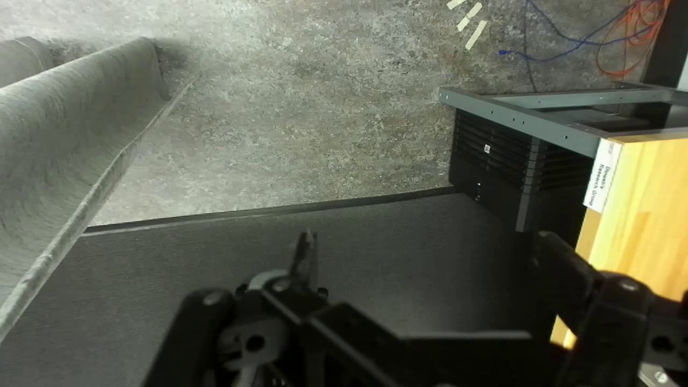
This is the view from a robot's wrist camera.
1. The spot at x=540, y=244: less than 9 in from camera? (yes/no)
Yes.
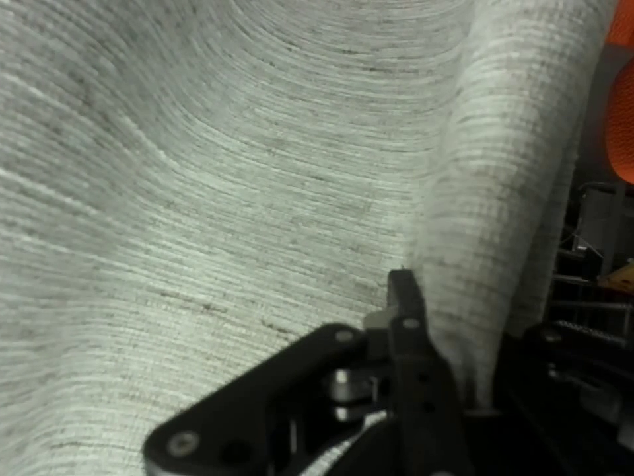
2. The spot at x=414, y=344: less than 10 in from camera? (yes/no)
Yes.
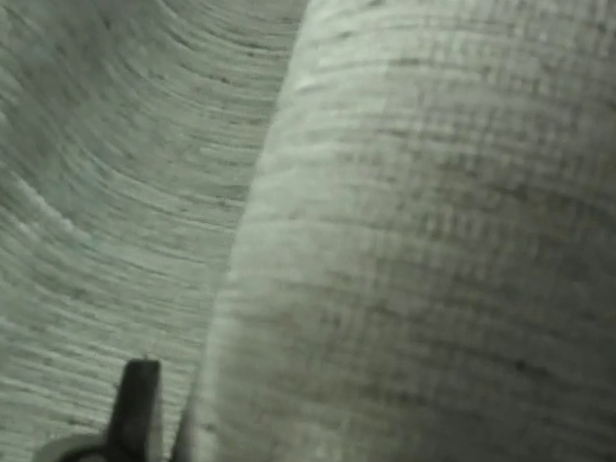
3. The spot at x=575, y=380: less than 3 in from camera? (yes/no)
No.
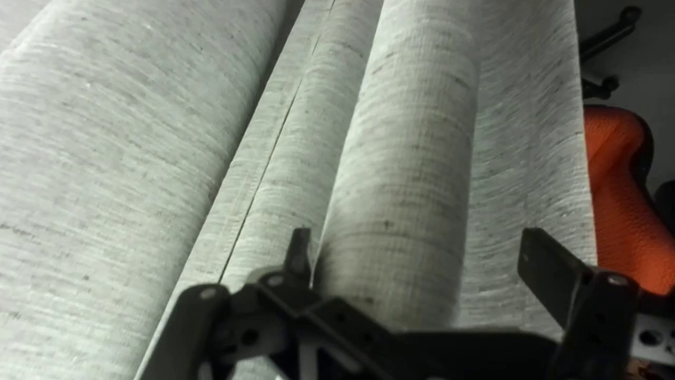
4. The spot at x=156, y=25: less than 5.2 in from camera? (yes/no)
No.
